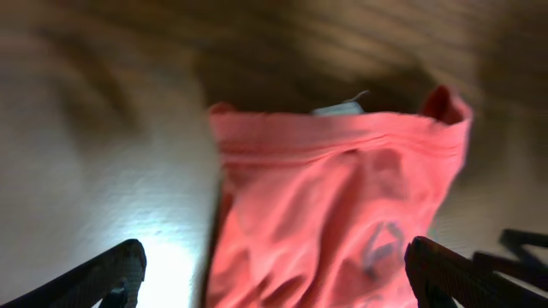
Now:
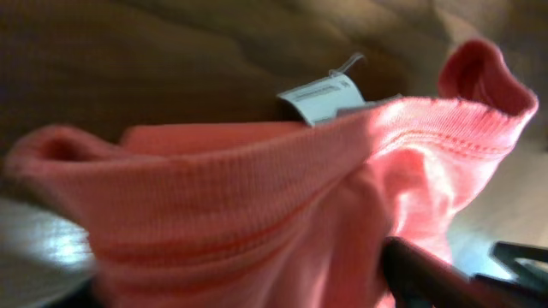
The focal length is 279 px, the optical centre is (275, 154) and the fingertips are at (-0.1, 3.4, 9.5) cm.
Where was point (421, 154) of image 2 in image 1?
[401, 154]
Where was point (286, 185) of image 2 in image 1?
[309, 138]
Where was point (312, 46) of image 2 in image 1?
[334, 85]
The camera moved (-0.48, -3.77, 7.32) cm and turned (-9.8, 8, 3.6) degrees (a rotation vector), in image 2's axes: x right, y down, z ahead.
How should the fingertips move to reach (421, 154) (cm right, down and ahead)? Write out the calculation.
In image 1: (401, 154)
Lens distortion: small
With the camera's turn undone = (401, 154) rotated by (9.8, -8, -3.6) degrees = (357, 100)
Parallax in x = 357 − 421 = -64 px
Pixels from centre = 357 − 275 = 82 px
Depth = (focal length × move right − pixels from centre × move ahead) ÷ parallax = (279 × (-0.48) − 82 × 7.32) ÷ (-64) = (-133.92 − 600.24) ÷ (-64) = -734.16 ÷ (-64) = 11.5 cm
Right of the camera = (x − centre x) × depth ÷ focal length = (421 − 275) × 11.5 ÷ 279 = 6.0 cm
Down from the camera = (y − centre y) × depth ÷ focal length = (154 − 154) × 11.5 ÷ 279 = 0.0 cm
Offset = (right, down, depth) − fingertips = (6.0, 0.0, 11.5) − (-0.1, 3.4, 9.5) = (6.1, -3.4, 2.0) cm
Between the fingers? no
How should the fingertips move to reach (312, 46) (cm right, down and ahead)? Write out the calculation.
In image 1: (334, 85)
Lens distortion: small
With the camera's turn undone = (334, 85) rotated by (9.8, -8, -3.6) degrees = (290, 31)
Parallax in x = 290 − 312 = -22 px
Pixels from centre = 290 − 275 = 15 px
Depth = (focal length × move right − pixels from centre × move ahead) ÷ parallax = (279 × (-0.48) − 15 × 7.32) ÷ (-22) = (-133.92 − 109.8) ÷ (-22) = -243.72 ÷ (-22) = 11.1 cm
Right of the camera = (x − centre x) × depth ÷ focal length = (312 − 275) × 11.1 ÷ 279 = 1.5 cm
Down from the camera = (y − centre y) × depth ÷ focal length = (46 − 154) × 11.1 ÷ 279 = -4.3 cm
Offset = (right, down, depth) − fingertips = (1.5, -4.3, 11.1) − (-0.1, 3.4, 9.5) = (1.6, -7.7, 1.6) cm
Between the fingers? no
